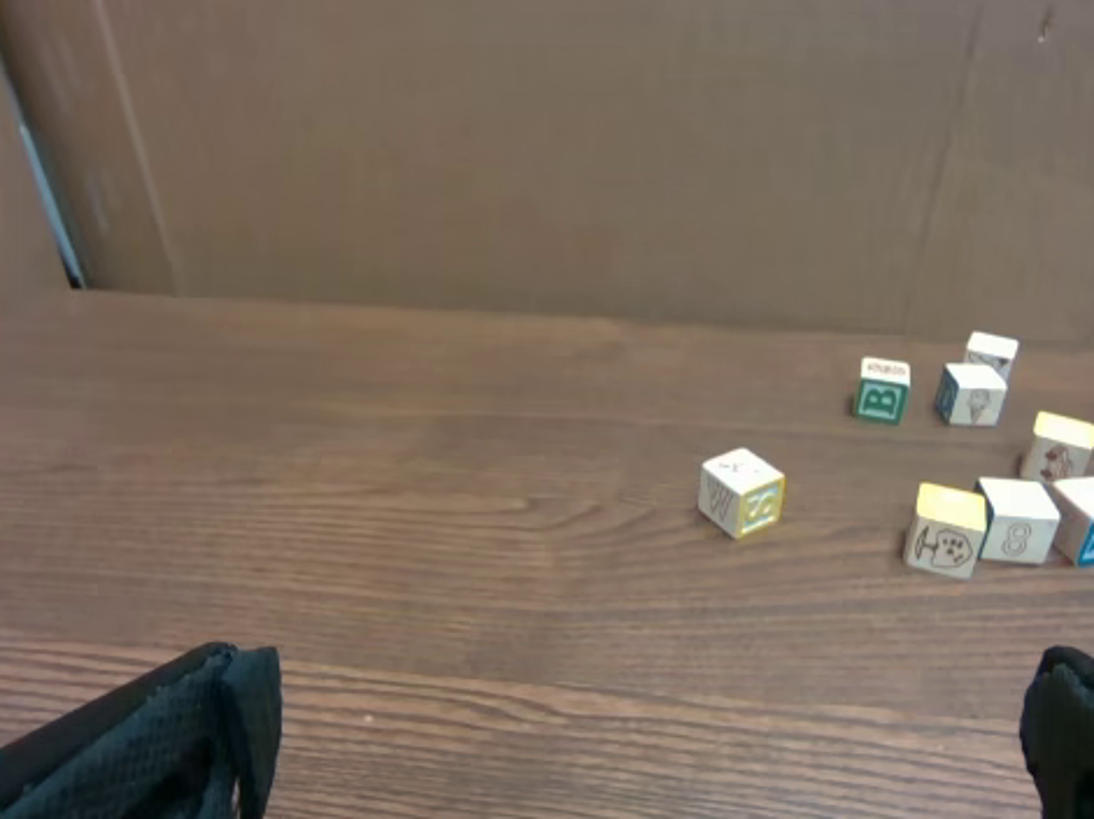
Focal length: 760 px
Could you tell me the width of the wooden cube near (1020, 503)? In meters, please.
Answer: Roughly 0.031m.
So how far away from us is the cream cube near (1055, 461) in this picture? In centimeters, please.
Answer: 42.0cm or so.
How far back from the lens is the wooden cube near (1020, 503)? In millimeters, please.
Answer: It's about 362mm away.
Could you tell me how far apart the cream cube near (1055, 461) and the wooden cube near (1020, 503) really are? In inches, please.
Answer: They're about 3.1in apart.
